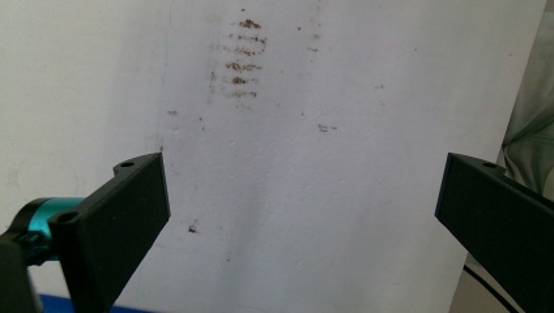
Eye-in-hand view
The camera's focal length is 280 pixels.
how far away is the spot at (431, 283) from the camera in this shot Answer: approximately 0.270 metres
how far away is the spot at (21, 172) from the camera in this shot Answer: approximately 0.235 metres
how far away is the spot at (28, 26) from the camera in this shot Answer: approximately 0.218 metres
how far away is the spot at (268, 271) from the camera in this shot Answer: approximately 0.260 metres
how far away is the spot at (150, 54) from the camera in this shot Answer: approximately 0.226 metres
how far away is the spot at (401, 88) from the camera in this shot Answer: approximately 0.240 metres
